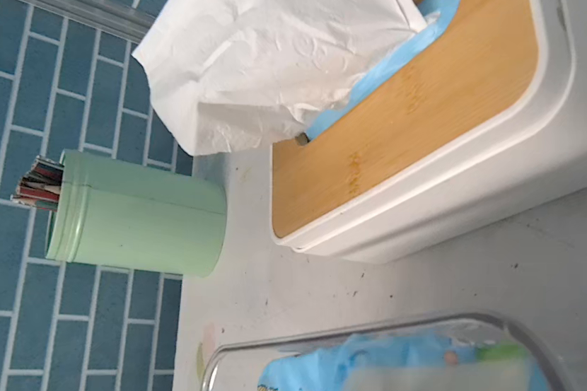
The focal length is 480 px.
**Question:** To centre the green cup by trimming the frame, which side should I trim, right or left?
**Answer:** right

**Question:** Which way should the green cup slide to get closer to the centre of the photo, right or left?
**Answer:** right

